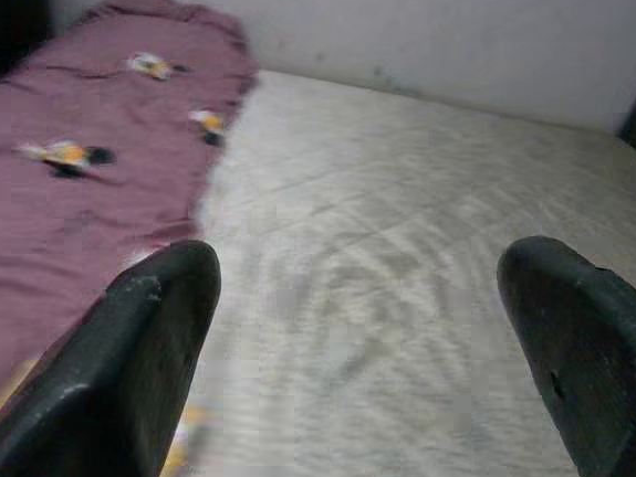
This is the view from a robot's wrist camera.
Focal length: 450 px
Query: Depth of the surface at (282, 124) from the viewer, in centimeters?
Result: 103.9 cm
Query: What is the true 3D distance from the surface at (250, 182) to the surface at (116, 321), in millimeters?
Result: 768 mm
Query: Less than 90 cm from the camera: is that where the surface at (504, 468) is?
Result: yes
